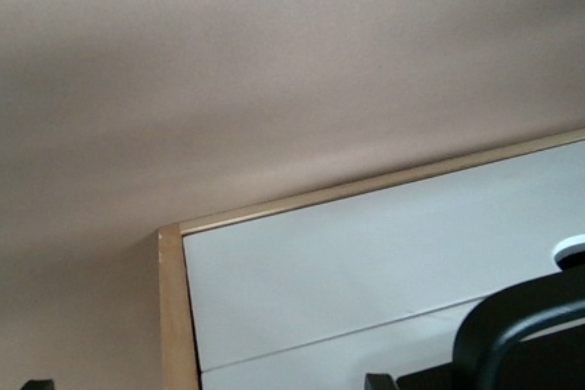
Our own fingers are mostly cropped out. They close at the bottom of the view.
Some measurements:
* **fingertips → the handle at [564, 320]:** 103 mm
